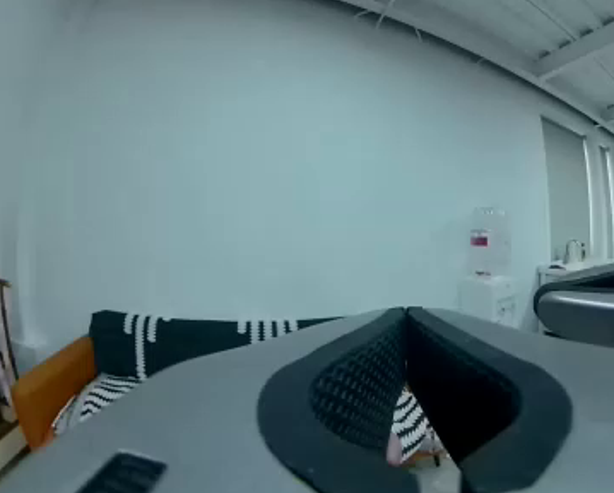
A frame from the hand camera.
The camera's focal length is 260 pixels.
Find the real distance, not the image one, between the spot at pixel column 430, row 33 and the spot at pixel column 601, row 96. Report lengths in m. Format: JSON
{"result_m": 3.07}

The spot at pixel column 430, row 33: more than 0.6 m from the lens or not? Format: JSON
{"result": true}

How far away from the viewer does the spot at pixel column 570, row 201 sit (m)? Format: JSON
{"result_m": 2.08}

Tell me the distance from the viewpoint to the spot at pixel column 601, row 96. Report lengths in m. Format: JSON
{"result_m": 1.61}

Along the camera's optical axis, how much farther is the spot at pixel column 551, row 225 than the spot at pixel column 469, row 189 (m)? Format: JSON
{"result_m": 0.30}

